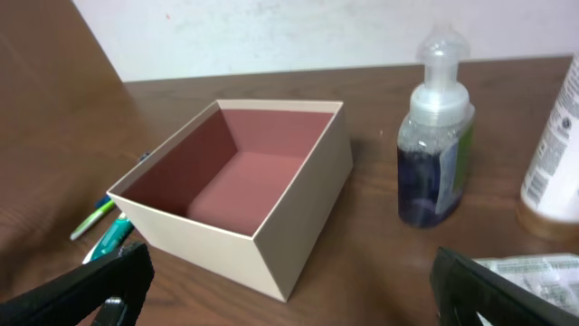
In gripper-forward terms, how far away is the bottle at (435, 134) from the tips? 14.1 cm
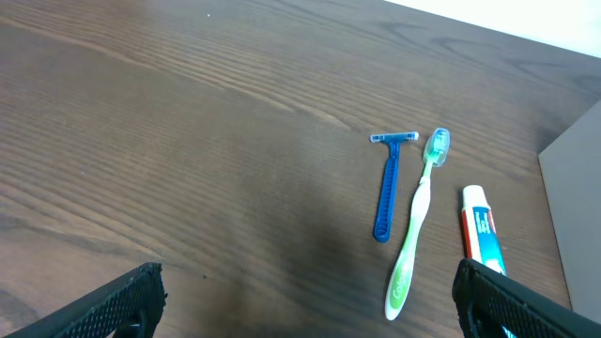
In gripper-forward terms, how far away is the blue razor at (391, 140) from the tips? 20.9 cm
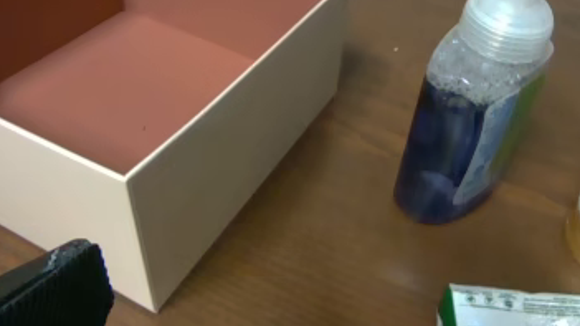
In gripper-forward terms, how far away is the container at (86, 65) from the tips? 26.7 cm
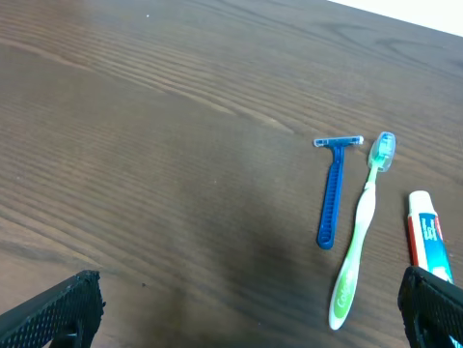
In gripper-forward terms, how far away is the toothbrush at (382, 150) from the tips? 19.5 cm
